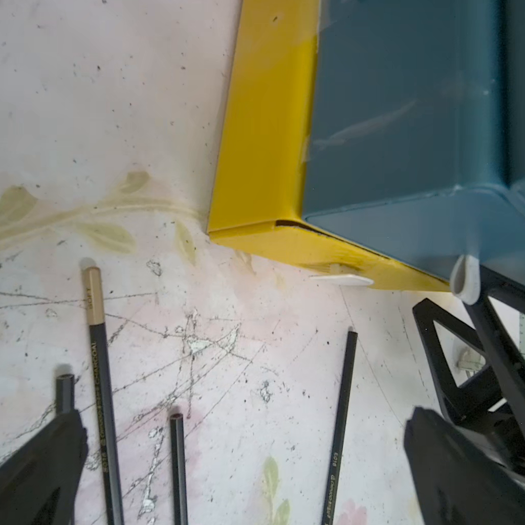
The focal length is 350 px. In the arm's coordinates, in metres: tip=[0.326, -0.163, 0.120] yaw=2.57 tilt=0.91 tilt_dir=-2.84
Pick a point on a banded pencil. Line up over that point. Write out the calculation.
Banded pencil: pixel (100, 364)
Going straight down, the gripper lands at: (117, 375)
Offset right in the image ≈ -0.011 m
Offset up in the image ≈ 0.007 m
Image right, in the arm's axes = (cos(yaw), sin(yaw)) = (cos(2.57), sin(2.57)) = (-0.841, 0.541)
Image up, in the arm's axes = (-sin(yaw), cos(yaw)) = (-0.541, -0.841)
Move = offset right * image right + offset up * image up = -0.011 * (-0.841, 0.541) + 0.007 * (-0.541, -0.841) = (0.005, -0.012) m
New position = tip + move = (0.326, -0.163) + (0.005, -0.012) = (0.331, -0.175) m
Length of the move = sqrt(0.005^2 + (-0.012)^2) = 0.013 m
Lined up already (within 0.02 m)? 0.013 < 0.02, so yes
